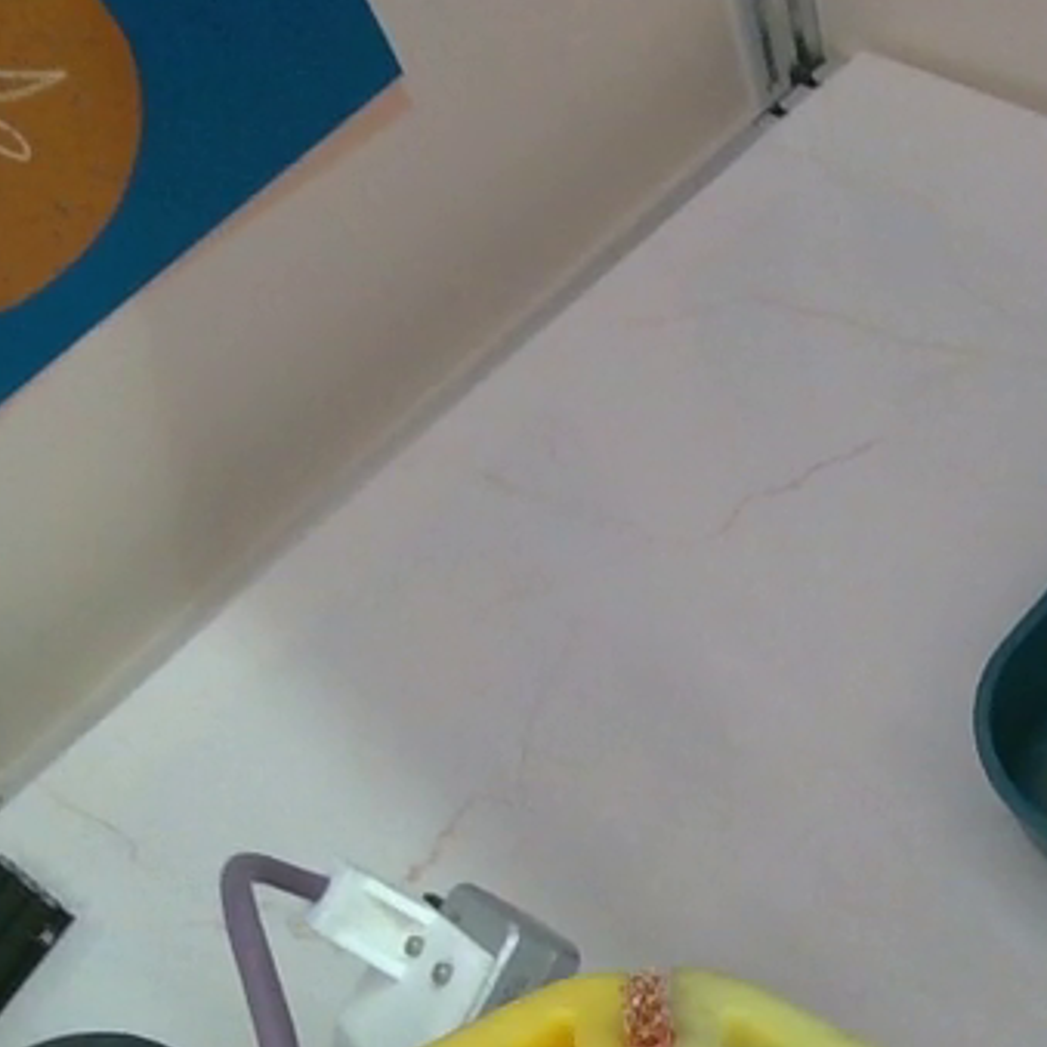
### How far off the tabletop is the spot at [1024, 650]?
6.0 cm.

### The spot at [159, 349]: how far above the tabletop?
9.6 cm.

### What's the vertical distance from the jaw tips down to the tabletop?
36.0 cm.

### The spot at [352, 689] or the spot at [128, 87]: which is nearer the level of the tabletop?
The spot at [352, 689].

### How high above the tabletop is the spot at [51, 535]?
5.6 cm.

